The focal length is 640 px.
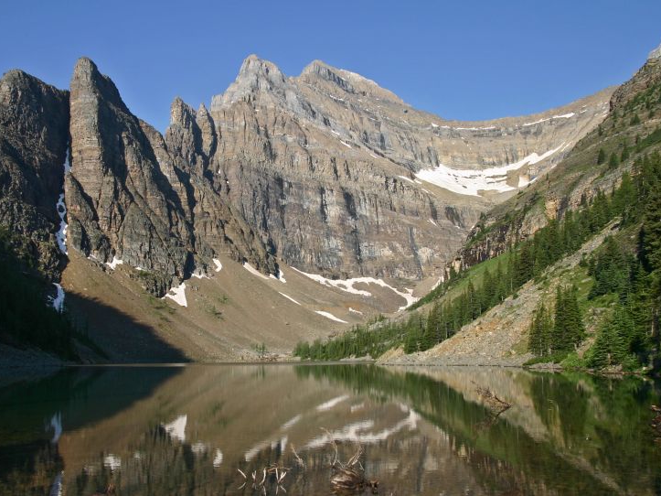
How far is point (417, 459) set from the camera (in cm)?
2843

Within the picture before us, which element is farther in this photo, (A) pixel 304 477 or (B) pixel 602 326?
(B) pixel 602 326

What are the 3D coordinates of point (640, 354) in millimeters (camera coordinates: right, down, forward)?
(31282, 10760, 65173)

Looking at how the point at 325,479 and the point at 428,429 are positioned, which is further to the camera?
the point at 428,429

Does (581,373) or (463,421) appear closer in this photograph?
(463,421)

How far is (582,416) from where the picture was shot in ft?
124

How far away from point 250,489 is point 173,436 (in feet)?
47.3

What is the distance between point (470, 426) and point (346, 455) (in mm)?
9939

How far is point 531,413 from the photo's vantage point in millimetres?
40777

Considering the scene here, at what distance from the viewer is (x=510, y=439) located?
3177 centimetres

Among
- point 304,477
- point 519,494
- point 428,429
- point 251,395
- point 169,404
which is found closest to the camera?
point 519,494

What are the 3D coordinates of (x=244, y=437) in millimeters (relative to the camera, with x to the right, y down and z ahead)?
(-4863, 10715, 35968)

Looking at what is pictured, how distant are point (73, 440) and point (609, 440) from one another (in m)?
27.2

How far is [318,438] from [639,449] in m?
16.3

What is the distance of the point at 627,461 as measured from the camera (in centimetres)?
2544

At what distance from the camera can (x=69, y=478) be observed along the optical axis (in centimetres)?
2487

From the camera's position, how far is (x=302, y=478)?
25.3 m

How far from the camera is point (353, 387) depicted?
75.5 m

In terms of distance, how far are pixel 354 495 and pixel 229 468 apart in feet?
23.5

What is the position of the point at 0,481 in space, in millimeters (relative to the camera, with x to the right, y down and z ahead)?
(-12442, 8803, 23806)

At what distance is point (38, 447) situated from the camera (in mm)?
31575

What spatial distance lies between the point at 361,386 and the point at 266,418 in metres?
31.7

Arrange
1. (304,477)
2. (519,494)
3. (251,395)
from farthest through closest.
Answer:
(251,395) → (304,477) → (519,494)
